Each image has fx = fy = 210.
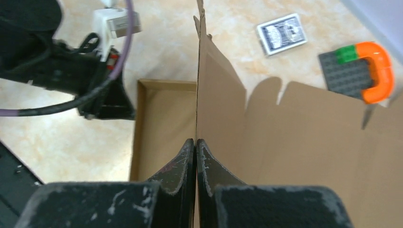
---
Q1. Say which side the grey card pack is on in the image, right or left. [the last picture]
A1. right

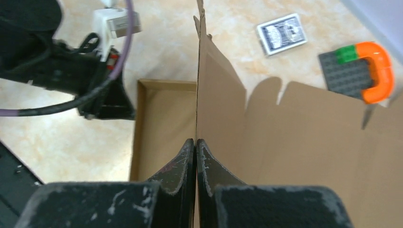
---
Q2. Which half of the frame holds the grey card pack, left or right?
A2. right

